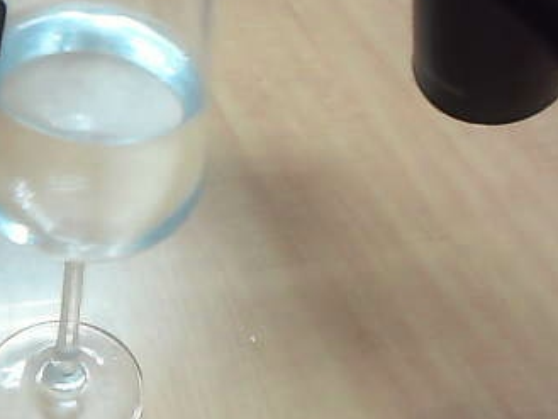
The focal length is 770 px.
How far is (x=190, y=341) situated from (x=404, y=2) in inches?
16.19

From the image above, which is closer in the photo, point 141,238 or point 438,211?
point 141,238

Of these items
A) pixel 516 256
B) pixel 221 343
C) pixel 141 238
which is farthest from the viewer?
pixel 516 256

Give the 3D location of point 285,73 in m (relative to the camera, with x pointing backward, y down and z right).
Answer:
(-0.555, -0.097, 0.005)

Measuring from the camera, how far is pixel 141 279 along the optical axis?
1.287 feet

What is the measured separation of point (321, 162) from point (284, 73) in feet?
0.303

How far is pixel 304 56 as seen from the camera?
577 millimetres

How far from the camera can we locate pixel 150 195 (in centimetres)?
21.2

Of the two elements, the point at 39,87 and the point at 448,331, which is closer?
the point at 39,87

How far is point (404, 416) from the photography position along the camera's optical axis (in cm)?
37.7

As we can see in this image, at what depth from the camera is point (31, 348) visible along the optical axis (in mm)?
343

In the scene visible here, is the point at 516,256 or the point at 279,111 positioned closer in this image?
the point at 516,256

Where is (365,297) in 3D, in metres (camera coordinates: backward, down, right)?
(-0.424, 0.048, 0.047)

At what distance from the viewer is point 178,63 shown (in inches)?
7.89

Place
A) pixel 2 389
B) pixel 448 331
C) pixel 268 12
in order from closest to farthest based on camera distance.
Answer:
pixel 2 389
pixel 448 331
pixel 268 12

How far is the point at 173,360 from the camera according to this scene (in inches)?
14.32

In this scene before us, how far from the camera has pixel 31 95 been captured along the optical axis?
189 millimetres

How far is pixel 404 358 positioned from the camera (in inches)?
15.79

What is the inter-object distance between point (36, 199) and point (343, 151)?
1.065ft

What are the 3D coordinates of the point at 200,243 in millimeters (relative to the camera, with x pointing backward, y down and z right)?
(-420, 19, -43)

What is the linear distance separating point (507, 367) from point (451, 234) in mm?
93

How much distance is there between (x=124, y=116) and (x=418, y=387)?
0.251 meters

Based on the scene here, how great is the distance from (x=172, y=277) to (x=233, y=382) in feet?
0.221
